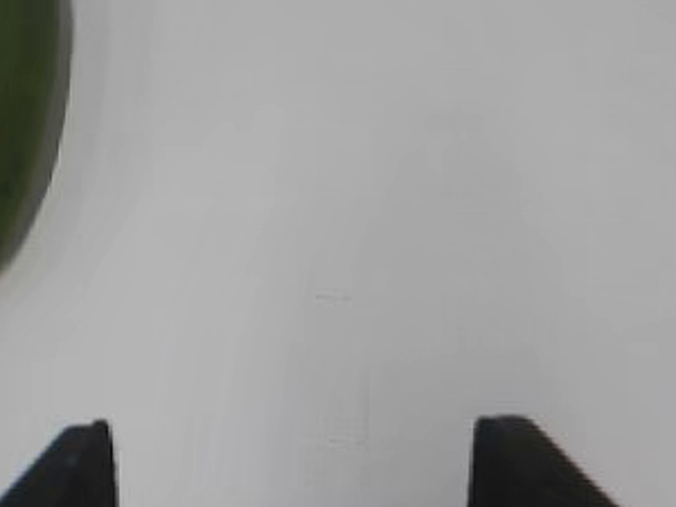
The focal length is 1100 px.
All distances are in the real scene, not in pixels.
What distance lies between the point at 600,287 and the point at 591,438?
0.061m

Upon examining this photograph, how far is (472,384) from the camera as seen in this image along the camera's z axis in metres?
0.378

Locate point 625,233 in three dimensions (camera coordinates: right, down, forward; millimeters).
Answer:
(107, -8, 416)

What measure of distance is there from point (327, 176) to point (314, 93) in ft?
0.143

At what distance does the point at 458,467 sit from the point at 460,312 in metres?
0.059

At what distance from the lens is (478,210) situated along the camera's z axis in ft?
1.378

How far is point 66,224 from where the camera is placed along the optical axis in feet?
1.344

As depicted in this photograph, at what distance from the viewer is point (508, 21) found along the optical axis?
1.564 ft

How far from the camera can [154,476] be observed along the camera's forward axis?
1.160 feet

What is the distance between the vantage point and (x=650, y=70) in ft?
1.521

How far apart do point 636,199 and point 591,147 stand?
2.9cm

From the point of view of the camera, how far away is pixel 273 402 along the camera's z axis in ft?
1.217

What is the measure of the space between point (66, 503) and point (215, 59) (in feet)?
1.241

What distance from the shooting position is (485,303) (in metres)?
0.397

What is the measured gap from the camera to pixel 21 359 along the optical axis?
37.7 centimetres

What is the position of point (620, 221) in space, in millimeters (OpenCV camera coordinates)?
(106, -12, 419)

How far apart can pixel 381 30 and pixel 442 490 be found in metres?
0.207

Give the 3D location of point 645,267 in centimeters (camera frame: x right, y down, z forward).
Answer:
(11.2, 0.5, 40.8)
